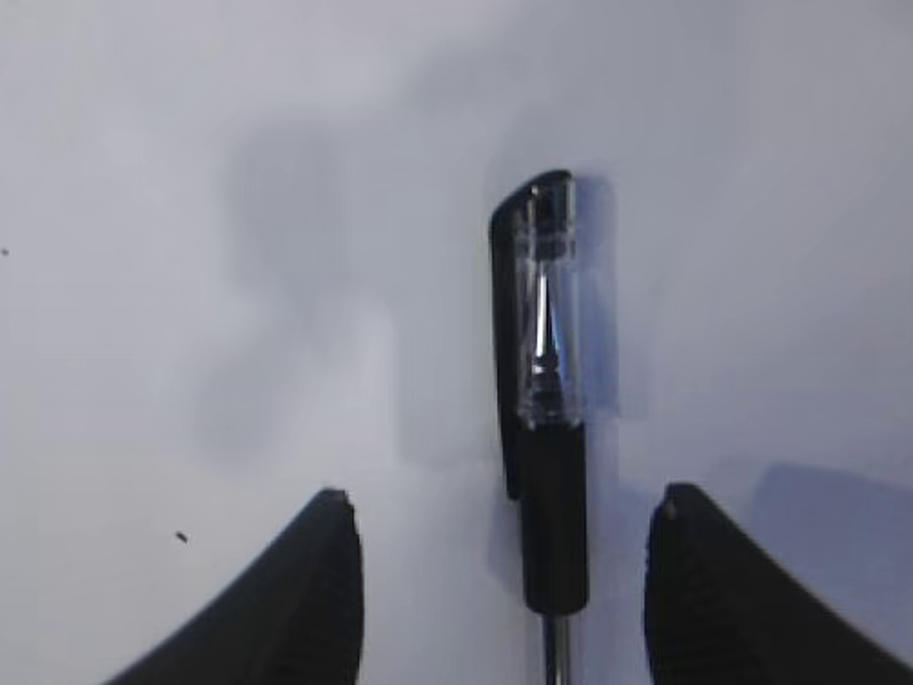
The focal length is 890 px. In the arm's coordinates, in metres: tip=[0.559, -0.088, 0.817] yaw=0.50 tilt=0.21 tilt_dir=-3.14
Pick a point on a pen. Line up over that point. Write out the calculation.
Pen: at (545, 397)
Going straight down, the gripper lands at: (512, 466)
Gap right in the image: about 0.005 m
Gap up in the image: about 0.011 m
Image right, in the arm's axes = (cos(yaw), sin(yaw)) = (cos(0.50), sin(0.50)) = (0.878, 0.479)
Image up, in the arm's axes = (-sin(yaw), cos(yaw)) = (-0.479, 0.878)
Move = gap right * image right + gap up * image up = 0.005 * (0.878, 0.479) + 0.011 * (-0.479, 0.878) = (-0.001, 0.012) m
Target = tip + move = (0.559, -0.088) + (-0.001, 0.012) = (0.558, -0.076) m
Length of the move = sqrt((-0.001)^2 + 0.012^2) = 0.012 m
Lined up already (within 0.02 m)? 0.012 < 0.02, so yes
